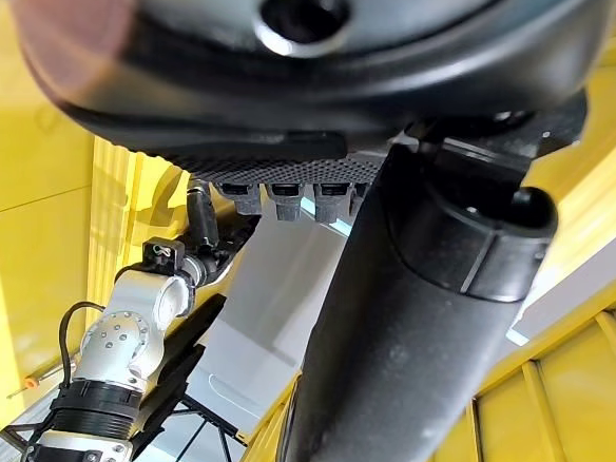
The distance between the lens and point (366, 365) is 7 centimetres.
Comparing point (512, 290) and point (156, 234), the more distant object is point (156, 234).
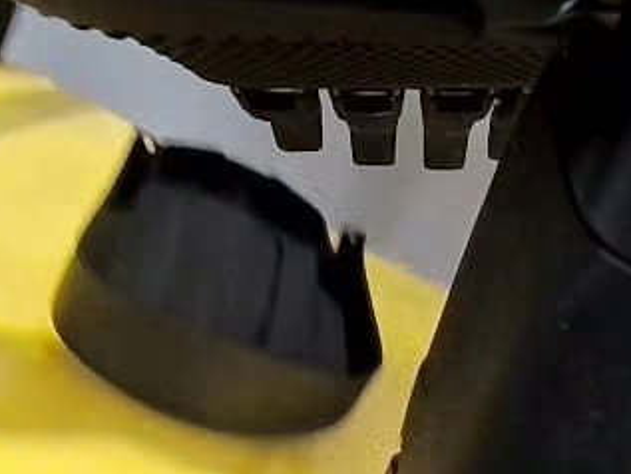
The distance between the lens and point (444, 331) is 8 centimetres.
Comparing point (544, 319) and point (96, 415), the more distant object is point (96, 415).
